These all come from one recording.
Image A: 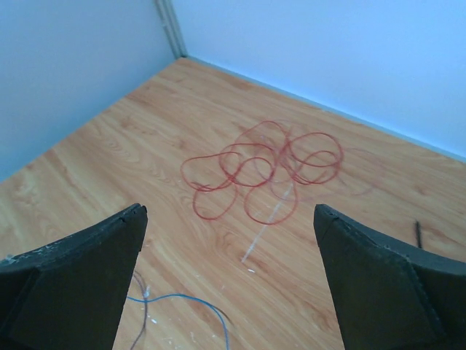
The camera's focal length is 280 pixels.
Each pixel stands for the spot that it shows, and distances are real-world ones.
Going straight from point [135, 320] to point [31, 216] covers 13.0 inches.
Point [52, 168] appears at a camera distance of 25.2 inches.
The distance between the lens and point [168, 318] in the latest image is 15.4 inches.
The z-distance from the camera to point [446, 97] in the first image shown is 16.9 inches.
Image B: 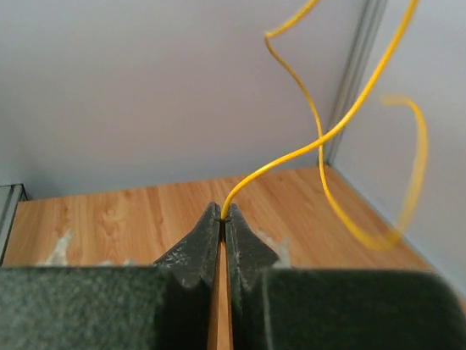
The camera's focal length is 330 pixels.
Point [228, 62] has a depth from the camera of 26.2 inches.
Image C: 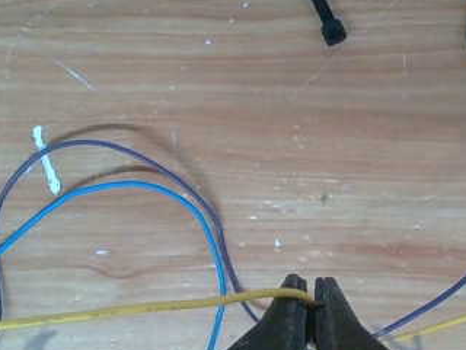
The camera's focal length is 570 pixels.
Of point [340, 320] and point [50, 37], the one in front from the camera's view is point [340, 320].
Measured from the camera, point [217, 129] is 8.8 inches away.
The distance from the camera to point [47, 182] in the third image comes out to 9.1 inches.
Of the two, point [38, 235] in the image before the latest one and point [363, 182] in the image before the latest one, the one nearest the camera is point [38, 235] in the image before the latest one.
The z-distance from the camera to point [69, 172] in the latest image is 9.0 inches.
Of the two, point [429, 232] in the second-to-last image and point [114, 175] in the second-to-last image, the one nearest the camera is point [429, 232] in the second-to-last image.
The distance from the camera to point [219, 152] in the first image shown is 22.4 inches.
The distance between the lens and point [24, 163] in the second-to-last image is 25.5 inches.
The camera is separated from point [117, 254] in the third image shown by 9.2 inches.
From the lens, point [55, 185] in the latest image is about 9.1 inches away.
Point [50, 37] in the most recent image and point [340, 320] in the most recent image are 6.5 inches apart.
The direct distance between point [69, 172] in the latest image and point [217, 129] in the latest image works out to 2.3 inches.
